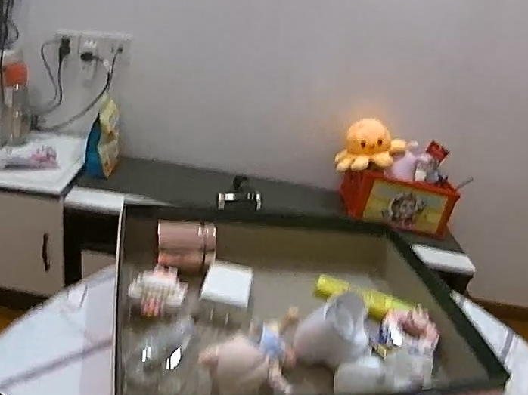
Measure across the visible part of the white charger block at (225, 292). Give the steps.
Actual size: about 4.0 cm
Opposite edges: (201, 288), (250, 298)
Apparent size = sqrt((250 - 201)^2 + (298 - 288)^2) = 50 px
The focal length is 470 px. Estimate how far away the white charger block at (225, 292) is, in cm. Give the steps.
Depth = focal length * actual size / apparent size = 470 * 4.0 / 50 = 37.6 cm
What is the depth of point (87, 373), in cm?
31.2
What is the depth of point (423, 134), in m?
1.356
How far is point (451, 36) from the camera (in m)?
1.183
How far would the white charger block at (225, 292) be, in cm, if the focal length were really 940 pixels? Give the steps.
Depth = focal length * actual size / apparent size = 940 * 4.0 / 50 = 75.2 cm
